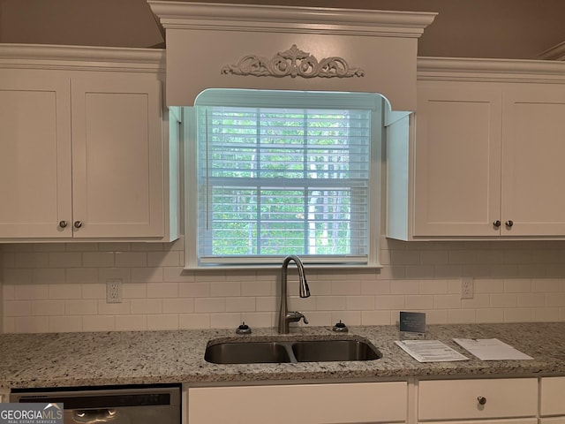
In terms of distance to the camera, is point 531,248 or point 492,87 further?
point 531,248

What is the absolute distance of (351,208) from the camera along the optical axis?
233 cm

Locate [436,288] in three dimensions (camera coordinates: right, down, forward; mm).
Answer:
(886, 439, 2314)

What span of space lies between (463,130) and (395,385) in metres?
1.24

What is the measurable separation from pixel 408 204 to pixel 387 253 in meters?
0.40

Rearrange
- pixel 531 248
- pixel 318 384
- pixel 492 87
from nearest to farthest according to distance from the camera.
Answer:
pixel 318 384 < pixel 492 87 < pixel 531 248

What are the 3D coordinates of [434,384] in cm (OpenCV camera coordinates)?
(64, 72, 169)

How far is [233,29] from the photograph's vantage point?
178 cm

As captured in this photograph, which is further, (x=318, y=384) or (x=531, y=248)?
(x=531, y=248)

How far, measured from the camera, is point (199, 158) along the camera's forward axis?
224cm

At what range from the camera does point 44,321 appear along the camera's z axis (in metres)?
2.12

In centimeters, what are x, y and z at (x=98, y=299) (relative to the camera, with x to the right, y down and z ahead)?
(-98, 46, 215)

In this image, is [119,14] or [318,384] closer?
[318,384]

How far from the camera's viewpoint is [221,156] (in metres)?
2.25

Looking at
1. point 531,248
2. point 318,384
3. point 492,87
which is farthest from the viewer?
point 531,248

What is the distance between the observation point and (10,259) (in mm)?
2098

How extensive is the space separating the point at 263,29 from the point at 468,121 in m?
1.09

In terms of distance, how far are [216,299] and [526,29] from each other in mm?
2408

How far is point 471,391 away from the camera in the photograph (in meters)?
1.70

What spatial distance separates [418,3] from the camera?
2.33 metres

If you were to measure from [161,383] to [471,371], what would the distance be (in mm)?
1275

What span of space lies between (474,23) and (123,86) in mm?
1997

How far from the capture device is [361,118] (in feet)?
7.61
